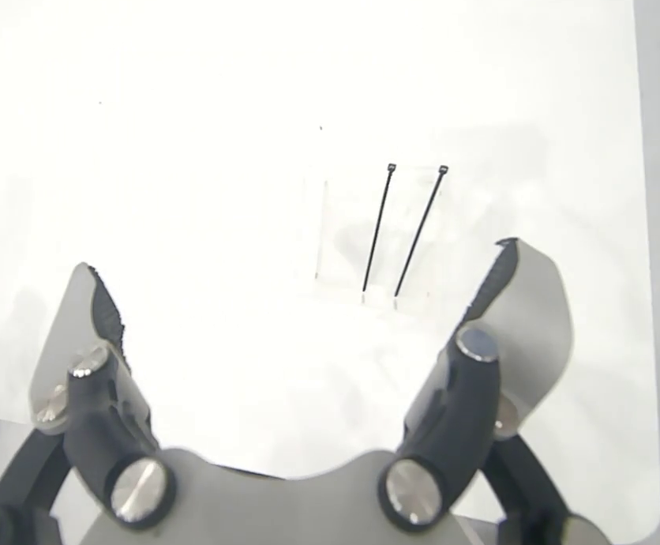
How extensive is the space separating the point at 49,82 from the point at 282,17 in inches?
11.09

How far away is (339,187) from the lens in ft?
0.917

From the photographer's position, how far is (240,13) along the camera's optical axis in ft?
0.917

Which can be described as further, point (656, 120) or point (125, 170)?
point (656, 120)

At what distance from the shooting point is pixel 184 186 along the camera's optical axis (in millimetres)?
316

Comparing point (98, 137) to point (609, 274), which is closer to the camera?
point (609, 274)

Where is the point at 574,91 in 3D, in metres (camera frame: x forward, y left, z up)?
(0.232, -0.150, 0.113)

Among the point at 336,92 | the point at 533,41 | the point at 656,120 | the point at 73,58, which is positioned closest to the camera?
the point at 533,41

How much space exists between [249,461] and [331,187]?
252mm

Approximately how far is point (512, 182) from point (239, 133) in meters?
0.212

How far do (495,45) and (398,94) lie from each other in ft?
0.213

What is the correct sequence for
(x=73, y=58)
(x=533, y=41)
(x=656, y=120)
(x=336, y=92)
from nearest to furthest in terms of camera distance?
1. (x=533, y=41)
2. (x=336, y=92)
3. (x=73, y=58)
4. (x=656, y=120)

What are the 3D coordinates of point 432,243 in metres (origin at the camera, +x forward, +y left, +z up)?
(0.268, -0.073, 0.023)

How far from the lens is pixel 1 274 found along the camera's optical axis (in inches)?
15.63

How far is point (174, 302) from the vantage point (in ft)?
1.086

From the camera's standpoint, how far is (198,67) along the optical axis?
29.7 cm

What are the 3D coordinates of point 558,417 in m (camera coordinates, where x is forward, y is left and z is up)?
(0.258, -0.146, -0.092)

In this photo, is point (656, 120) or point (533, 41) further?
point (656, 120)

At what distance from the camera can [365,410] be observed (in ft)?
0.958

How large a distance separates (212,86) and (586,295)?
32.3 cm

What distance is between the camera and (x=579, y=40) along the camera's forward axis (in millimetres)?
227

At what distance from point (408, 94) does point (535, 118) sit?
82 mm

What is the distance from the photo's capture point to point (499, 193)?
252 millimetres
